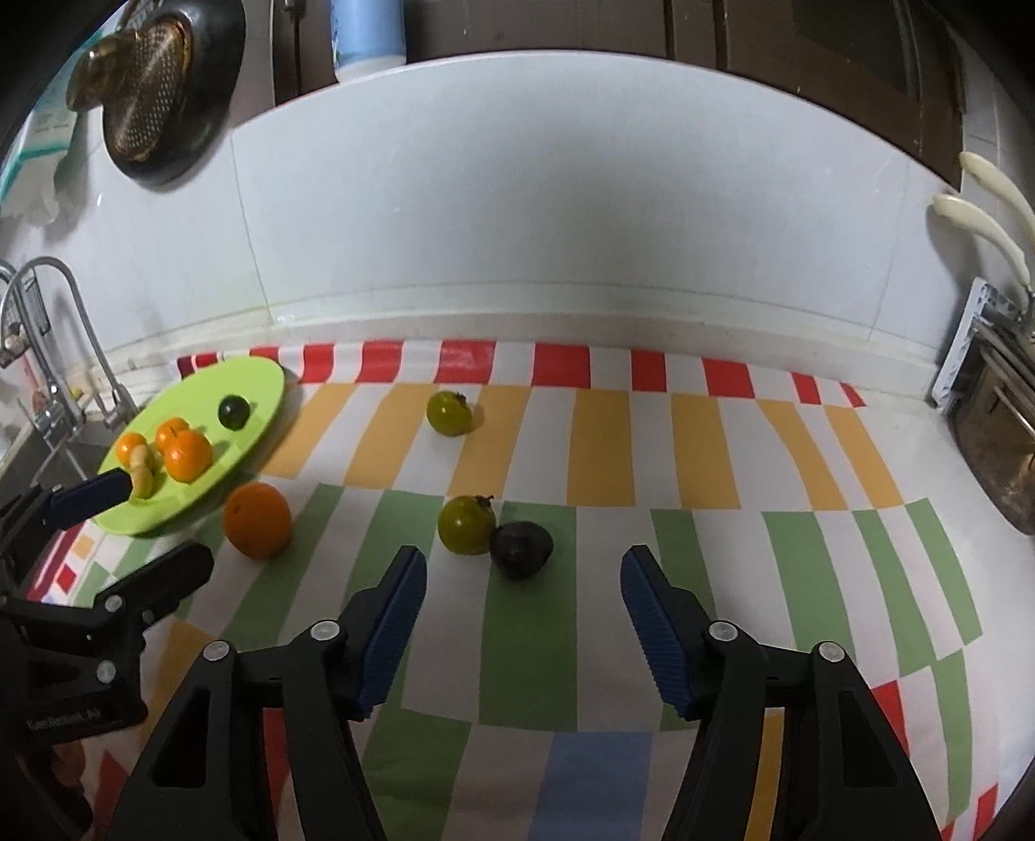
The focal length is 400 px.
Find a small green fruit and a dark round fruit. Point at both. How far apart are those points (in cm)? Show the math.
Small green fruit: pixel (465, 521), depth: about 17.3 cm
Dark round fruit: pixel (519, 547), depth: about 16.4 cm
Difference in the image plane: about 2.6 cm
Depth difference = 17.3 - 16.4 = 0.9 cm
Total distance = sqrt(difference in the image plane^2 + depth difference^2) = sqrt(2.6^2 + 0.9^2) = 2.8 cm
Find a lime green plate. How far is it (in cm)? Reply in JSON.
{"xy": [257, 378], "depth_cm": 29.3}
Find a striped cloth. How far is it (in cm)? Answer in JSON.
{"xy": [522, 719], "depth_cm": 12.6}
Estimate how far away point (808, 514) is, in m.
0.189
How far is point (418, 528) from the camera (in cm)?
19.7
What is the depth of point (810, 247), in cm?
23.1
